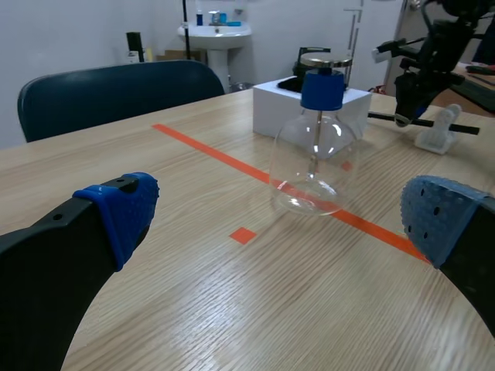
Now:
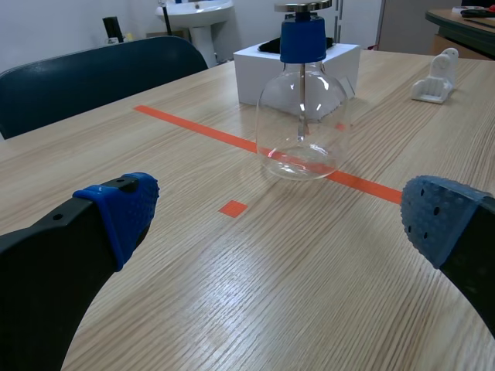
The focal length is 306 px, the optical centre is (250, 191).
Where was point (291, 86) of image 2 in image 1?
[308, 129]
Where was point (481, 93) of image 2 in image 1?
[480, 149]
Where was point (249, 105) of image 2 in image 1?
[262, 135]
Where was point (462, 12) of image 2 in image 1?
[467, 68]
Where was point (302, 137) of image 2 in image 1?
[311, 175]
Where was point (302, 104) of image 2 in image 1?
[315, 146]
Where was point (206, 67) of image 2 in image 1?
[223, 93]
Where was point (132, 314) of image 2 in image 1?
[143, 327]
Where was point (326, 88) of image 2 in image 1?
[339, 134]
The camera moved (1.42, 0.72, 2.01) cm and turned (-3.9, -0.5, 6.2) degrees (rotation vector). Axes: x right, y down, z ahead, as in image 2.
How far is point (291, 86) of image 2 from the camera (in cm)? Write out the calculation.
Match in image 1: (308, 129)
Lens distortion: small
With the camera's turn undone = (308, 129) rotated by (3.9, 0.5, -6.2) degrees = (303, 101)
Disparity in y = 101 − 86 = 15 px
Pixels from centre = 101 − 191 = -90 px
Depth = (focal length × move down − pixels from centre × move ahead) ÷ disparity = (306 × 0.72 − (-90) × 2.01) ÷ 15 = (220.32 − (-180.9)) ÷ 15 = 401.22 ÷ 15 = 26.7 cm
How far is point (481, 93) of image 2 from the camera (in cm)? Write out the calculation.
Match in image 1: (480, 149)
Lens distortion: small
With the camera's turn undone = (480, 149) rotated by (3.9, 0.5, -6.2) degrees = (480, 102)
Disparity in y = 102 − 93 = 9 px, too small to triangulate
Depth ≈ 46.5 cm
